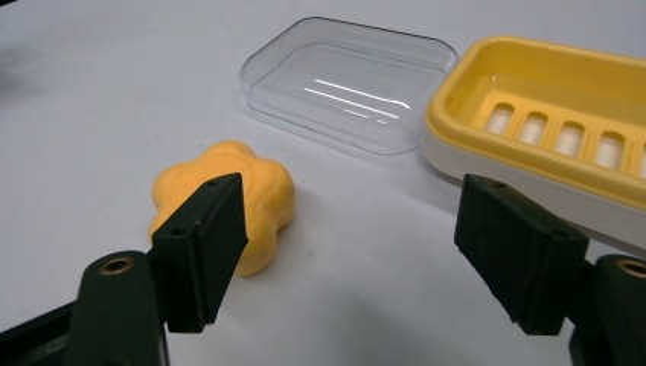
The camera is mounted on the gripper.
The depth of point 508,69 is 19.1cm.
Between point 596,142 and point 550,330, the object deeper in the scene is point 596,142.
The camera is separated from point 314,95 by 23.0cm.
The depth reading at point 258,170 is 14.1cm.
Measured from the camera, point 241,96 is 23.8cm away.
